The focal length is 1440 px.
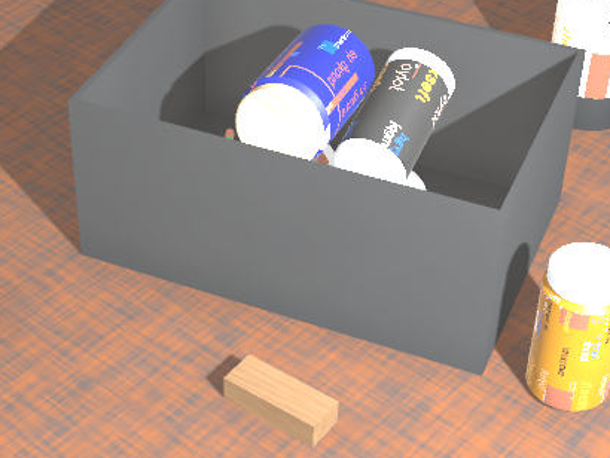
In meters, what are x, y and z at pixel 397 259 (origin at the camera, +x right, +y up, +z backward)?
(0.075, -0.025, -1.167)

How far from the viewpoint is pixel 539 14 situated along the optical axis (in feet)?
5.467

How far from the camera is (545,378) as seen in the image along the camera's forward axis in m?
1.163

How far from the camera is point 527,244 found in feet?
4.131

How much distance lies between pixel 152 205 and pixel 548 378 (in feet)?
1.189

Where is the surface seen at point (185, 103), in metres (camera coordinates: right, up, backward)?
(-0.120, 0.126, -1.435)

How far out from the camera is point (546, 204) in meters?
1.311

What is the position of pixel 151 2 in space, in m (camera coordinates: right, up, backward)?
(-0.179, 0.264, -1.666)

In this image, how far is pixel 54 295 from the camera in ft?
4.161

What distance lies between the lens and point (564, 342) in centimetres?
113.0

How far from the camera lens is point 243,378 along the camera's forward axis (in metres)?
1.163

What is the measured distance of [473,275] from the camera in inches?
45.14

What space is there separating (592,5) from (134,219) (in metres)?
0.495

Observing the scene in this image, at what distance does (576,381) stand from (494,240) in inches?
5.32

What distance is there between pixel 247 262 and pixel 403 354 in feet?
0.505

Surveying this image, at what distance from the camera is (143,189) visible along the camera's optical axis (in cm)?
123.2
